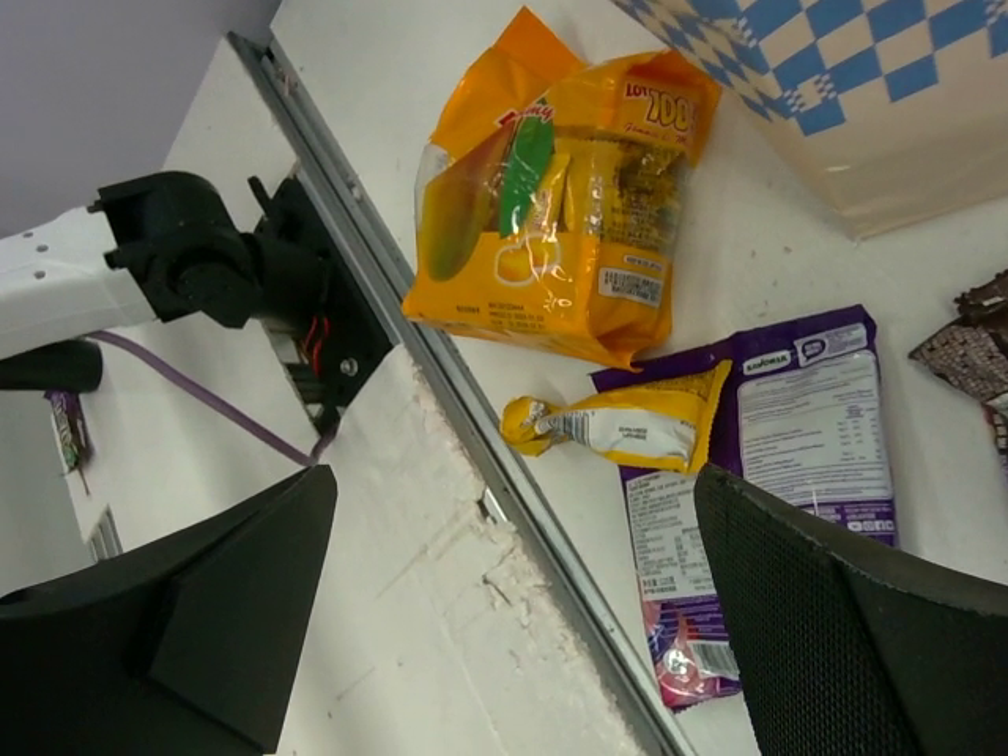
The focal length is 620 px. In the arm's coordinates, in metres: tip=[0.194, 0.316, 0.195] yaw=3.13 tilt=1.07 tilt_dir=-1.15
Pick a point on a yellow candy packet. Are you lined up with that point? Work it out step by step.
Yellow candy packet: pixel (652, 426)
Going straight down, the gripper lands at: (734, 441)
Error right in the picture: about -0.032 m
Error up in the picture: about 0.008 m
Picture right, in the arm's axes = (cos(yaw), sin(yaw)) = (cos(3.13), sin(3.13)) = (-1.000, 0.012)
Picture up, in the arm's axes = (-sin(yaw), cos(yaw)) = (-0.012, -1.000)
Move = error right * picture right + error up * picture up = -0.032 * (-1.000, 0.012) + 0.008 * (-0.012, -1.000) = (0.032, -0.008) m
New position = tip + move = (0.194, 0.316) + (0.032, -0.008) = (0.226, 0.308) m
Length of the move = sqrt(0.032^2 + (-0.008)^2) = 0.033 m
Lined up (within 0.02 m)? 0.033 >= 0.02, so no
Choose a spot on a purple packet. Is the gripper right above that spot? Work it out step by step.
Purple packet: pixel (799, 413)
Going straight down, the gripper lands at: (734, 441)
Error right in the picture: about 0.027 m
Error up in the picture: about 0.013 m
Picture right, in the arm's axes = (cos(yaw), sin(yaw)) = (cos(3.13), sin(3.13)) = (-1.000, 0.012)
Picture up, in the arm's axes = (-sin(yaw), cos(yaw)) = (-0.012, -1.000)
Move = error right * picture right + error up * picture up = 0.027 * (-1.000, 0.012) + 0.013 * (-0.012, -1.000) = (-0.027, -0.013) m
New position = tip + move = (0.194, 0.316) + (-0.027, -0.013) = (0.167, 0.303) m
Length of the move = sqrt((-0.027)^2 + (-0.013)^2) = 0.030 m
Lined up (within 0.02 m)? 0.030 >= 0.02, so no
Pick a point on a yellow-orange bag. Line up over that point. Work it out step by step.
Yellow-orange bag: pixel (547, 229)
Going straight down, the gripper lands at: (734, 441)
Error right in the picture: about -0.063 m
Error up in the picture: about 0.094 m
Picture right, in the arm's axes = (cos(yaw), sin(yaw)) = (cos(3.13), sin(3.13)) = (-1.000, 0.012)
Picture up, in the arm's axes = (-sin(yaw), cos(yaw)) = (-0.012, -1.000)
Move = error right * picture right + error up * picture up = -0.063 * (-1.000, 0.012) + 0.094 * (-0.012, -1.000) = (0.062, -0.095) m
New position = tip + move = (0.194, 0.316) + (0.062, -0.095) = (0.256, 0.221) m
Length of the move = sqrt(0.062^2 + (-0.095)^2) = 0.113 m
Lined up before the move (within 0.02 m)? 0.113 >= 0.02, so no
